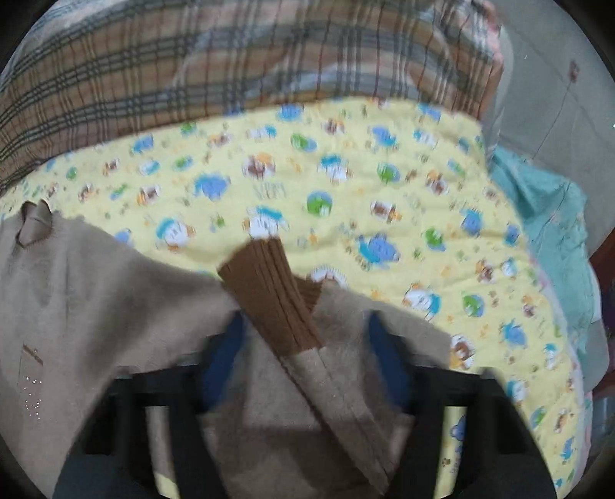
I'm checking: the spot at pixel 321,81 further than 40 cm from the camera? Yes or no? no
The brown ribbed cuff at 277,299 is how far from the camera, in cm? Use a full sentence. Seen from the camera, the brown ribbed cuff at 277,299 lies at a depth of 11.5 cm.
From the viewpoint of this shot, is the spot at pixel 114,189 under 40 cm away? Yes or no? yes
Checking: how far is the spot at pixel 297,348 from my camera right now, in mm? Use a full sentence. Along the camera's viewing axis, the spot at pixel 297,348 is 104 mm out.
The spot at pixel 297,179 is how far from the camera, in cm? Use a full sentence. Seen from the camera, the spot at pixel 297,179 lies at a depth of 20.9 cm.
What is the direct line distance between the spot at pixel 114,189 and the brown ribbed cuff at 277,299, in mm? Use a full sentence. In the real scene, the spot at pixel 114,189 and the brown ribbed cuff at 277,299 are separated by 254 mm, point to point.
